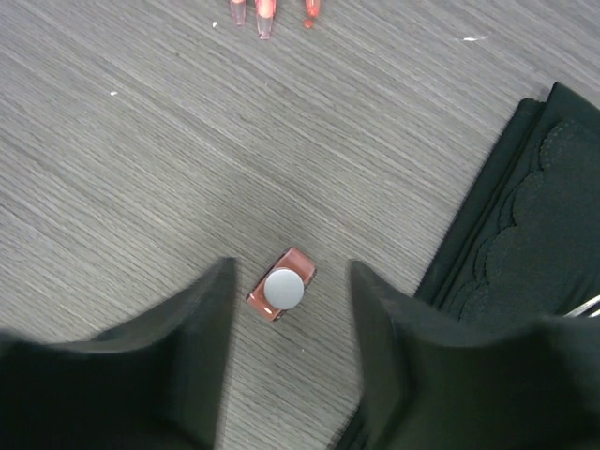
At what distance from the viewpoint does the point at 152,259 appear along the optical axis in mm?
203

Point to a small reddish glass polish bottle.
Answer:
[283, 291]

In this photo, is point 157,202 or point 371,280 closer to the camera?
point 371,280

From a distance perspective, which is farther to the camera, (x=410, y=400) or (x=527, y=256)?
(x=527, y=256)

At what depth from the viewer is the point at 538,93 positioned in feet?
0.757

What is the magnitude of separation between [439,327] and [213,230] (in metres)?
0.150

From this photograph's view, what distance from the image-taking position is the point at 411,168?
0.219m

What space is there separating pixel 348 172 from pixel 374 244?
45 mm

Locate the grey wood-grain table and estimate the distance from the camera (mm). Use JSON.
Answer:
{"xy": [141, 169], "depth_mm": 208}

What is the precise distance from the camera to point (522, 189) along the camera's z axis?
0.211m

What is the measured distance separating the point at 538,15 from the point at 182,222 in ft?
0.857

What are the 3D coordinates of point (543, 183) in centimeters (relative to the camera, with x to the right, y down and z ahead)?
(14.1, -2.5, 21.3)

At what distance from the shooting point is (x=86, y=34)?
8.46 inches

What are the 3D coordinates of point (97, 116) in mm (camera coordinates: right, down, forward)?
(-117, -63, 210)

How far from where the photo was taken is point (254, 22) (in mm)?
223

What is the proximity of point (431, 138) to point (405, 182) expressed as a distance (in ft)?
0.107

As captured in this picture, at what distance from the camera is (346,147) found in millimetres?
218

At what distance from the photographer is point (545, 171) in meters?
0.213

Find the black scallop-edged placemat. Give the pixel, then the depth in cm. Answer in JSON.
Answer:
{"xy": [534, 216], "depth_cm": 21.2}
